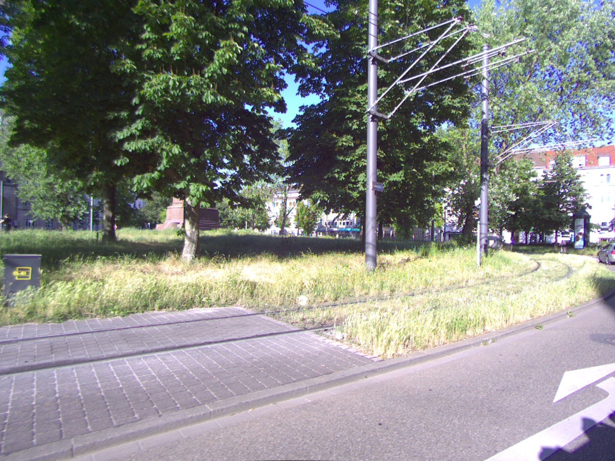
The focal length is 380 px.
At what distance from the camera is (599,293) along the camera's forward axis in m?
10.3

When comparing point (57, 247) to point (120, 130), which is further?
point (57, 247)

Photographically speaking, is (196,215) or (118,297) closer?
(118,297)

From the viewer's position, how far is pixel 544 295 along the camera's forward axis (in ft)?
27.7

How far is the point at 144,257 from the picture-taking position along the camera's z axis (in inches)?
439

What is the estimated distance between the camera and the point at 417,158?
68.0ft

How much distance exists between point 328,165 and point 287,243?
8052mm

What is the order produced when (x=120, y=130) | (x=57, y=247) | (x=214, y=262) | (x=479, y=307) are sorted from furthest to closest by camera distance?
(x=57, y=247) > (x=214, y=262) > (x=120, y=130) > (x=479, y=307)

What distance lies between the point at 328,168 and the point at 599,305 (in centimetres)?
871

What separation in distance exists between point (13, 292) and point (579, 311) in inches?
429

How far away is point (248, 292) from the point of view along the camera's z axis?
27.9 ft

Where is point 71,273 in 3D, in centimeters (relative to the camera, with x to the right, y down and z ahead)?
(-523, 92, 820)

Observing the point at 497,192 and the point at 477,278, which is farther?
the point at 497,192

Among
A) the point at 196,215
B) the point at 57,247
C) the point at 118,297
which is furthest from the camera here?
the point at 57,247

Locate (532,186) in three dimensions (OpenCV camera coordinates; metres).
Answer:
(34.91, -6.57, 60.10)

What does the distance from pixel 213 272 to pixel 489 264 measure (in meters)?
11.9

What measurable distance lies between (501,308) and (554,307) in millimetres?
2249

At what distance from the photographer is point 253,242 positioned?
19.3 m

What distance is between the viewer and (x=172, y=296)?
738cm

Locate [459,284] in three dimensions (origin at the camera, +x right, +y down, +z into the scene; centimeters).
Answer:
(452, 154, 1144)

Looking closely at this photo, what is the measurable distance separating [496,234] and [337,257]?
7612cm

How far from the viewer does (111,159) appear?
394 inches

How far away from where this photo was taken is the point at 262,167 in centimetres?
1221
